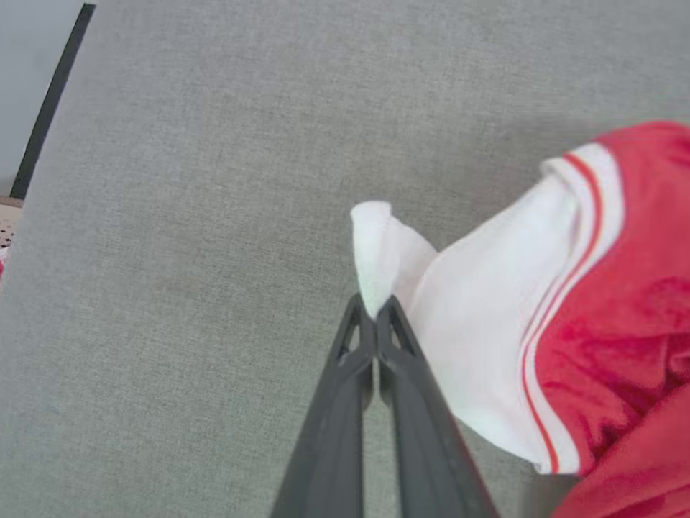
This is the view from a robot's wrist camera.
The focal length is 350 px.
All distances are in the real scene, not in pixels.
The spot at pixel (x=660, y=83) and the spot at pixel (x=456, y=83) sit about 12.3 centimetres from each other.
The straight-line distance between the spot at pixel (x=228, y=353) and the spot at pixel (x=469, y=152) is 17.1 centimetres.
From where the picture was taken, the spot at pixel (x=22, y=434) is about 20.5 centimetres away.
A straight line from the spot at pixel (x=100, y=365) to the spot at pixel (x=22, y=434) would be 6.2 centimetres long.
The depth of the spot at pixel (x=100, y=365) is 20.2 centimetres.
